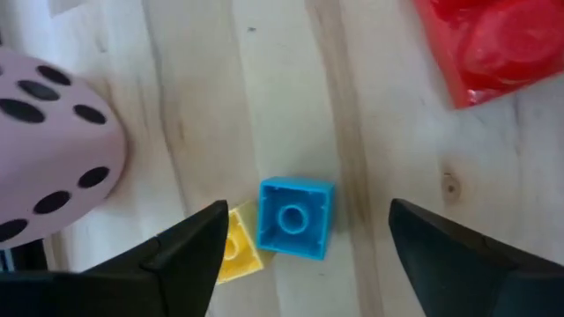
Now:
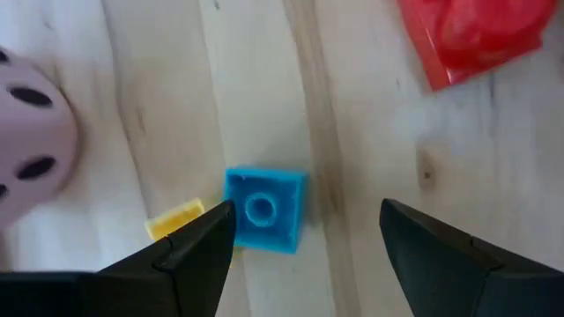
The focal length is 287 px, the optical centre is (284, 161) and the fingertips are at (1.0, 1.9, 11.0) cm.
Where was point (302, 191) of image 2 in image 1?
[331, 202]
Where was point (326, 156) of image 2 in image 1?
[352, 167]
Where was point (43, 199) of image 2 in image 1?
[96, 204]
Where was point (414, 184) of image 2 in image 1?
[438, 197]
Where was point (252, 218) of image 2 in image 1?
[284, 227]
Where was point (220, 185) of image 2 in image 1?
[254, 195]
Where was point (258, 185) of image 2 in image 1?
[290, 196]
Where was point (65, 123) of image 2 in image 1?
[116, 136]
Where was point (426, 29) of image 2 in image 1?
[450, 53]
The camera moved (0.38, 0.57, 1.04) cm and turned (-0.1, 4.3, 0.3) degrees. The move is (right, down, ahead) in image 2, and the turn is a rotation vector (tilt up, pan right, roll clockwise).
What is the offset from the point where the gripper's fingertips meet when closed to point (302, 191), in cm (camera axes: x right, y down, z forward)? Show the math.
Same point in image 1: (331, 202)
Lens distortion: small
Without the rotation = (331, 202) rotated by (0.1, -4.3, -0.3) degrees = (309, 201)
Parallax in y = 201 - 191 = 10 px
Pixels from centre = 201 - 161 = 40 px
Depth = (focal length × move down - pixels from centre × move ahead) / parallax = (287 × 0.57 - 40 × 1.04) / 10 = (163.59 - 41.6) / 10 = 121.99 / 10 = 12.2 cm
Right of the camera = (x - centre x) × depth / focal length = (302 - 284) × 12.2 / 287 = 0.8 cm
Down from the camera = (y - centre y) × depth / focal length = (191 - 161) × 12.2 / 287 = 1.3 cm
From the fingertips = (right, down, depth) - fingertips = (0.8, 1.3, 12.2) - (1.0, 1.9, 11.0) = (-0.2, -0.6, 1.2) cm
Between the fingers? maybe
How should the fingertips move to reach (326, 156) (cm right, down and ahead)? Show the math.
Same point in image 1: (352, 167)
Lens distortion: small, but the shift is too small to rely on once the turn is undone
Depth by eye ≈ 13.1 cm
Right of the camera = (x - centre x) × depth / focal length = (326 - 284) × 13.1 / 287 = 1.9 cm
Down from the camera = (y - centre y) × depth / focal length = (156 - 161) × 13.1 / 287 = -0.2 cm
From the fingertips = (right, down, depth) - fingertips = (1.9, -0.2, 13.1) - (1.0, 1.9, 11.0) = (0.9, -2.1, 2.1) cm
Between the fingers? no
